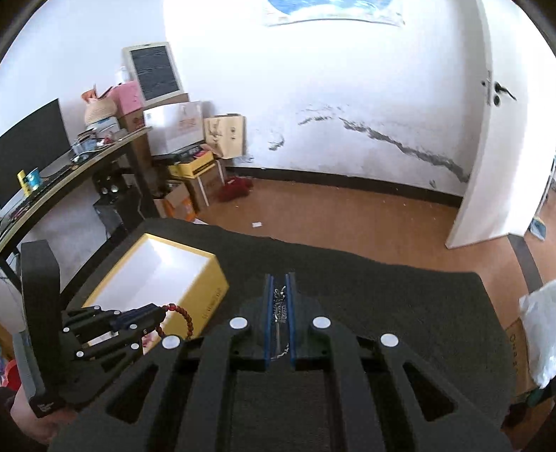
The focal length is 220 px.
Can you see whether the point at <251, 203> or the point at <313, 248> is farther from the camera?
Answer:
the point at <251, 203>
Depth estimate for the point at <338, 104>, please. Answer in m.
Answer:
1.24 meters
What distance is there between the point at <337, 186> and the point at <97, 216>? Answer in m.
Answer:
1.82 meters
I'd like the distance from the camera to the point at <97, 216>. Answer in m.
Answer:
1.14 meters
